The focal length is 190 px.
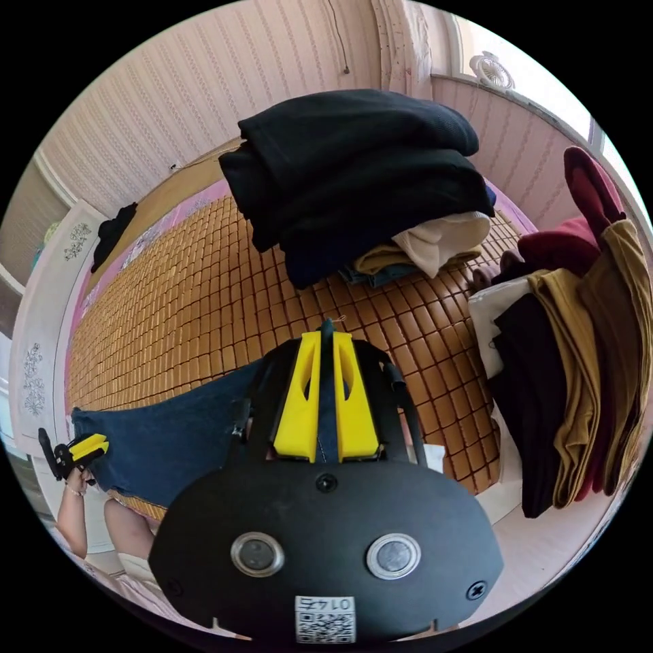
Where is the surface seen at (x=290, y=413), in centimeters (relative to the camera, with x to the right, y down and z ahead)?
(-1.5, 3.1, 7.0)

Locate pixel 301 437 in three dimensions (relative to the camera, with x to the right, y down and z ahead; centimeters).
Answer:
(-0.9, 3.7, 6.2)

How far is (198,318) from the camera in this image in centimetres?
30.3

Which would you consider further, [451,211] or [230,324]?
[230,324]

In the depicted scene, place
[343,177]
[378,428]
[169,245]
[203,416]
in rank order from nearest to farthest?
[378,428]
[343,177]
[203,416]
[169,245]

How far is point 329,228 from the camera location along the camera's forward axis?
0.143m

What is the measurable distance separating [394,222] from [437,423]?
22.4 centimetres

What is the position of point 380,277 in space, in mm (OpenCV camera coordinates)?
(69, -74, 237)

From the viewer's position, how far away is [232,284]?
0.312 meters

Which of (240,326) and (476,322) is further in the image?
(240,326)

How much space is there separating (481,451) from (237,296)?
434 millimetres

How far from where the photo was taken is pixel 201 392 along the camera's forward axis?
24.2cm

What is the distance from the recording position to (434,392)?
0.678 feet

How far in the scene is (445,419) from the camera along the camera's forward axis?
0.194 metres

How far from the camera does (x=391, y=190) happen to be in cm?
12.5

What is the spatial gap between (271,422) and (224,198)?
0.645 m

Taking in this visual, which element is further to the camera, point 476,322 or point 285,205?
point 476,322

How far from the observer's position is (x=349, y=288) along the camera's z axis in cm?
27.1

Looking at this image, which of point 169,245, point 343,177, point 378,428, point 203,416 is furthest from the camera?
point 169,245

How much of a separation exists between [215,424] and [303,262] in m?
0.239

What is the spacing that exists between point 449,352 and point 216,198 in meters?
0.720

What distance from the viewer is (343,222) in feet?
0.461

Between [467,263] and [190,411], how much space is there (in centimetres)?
50.3
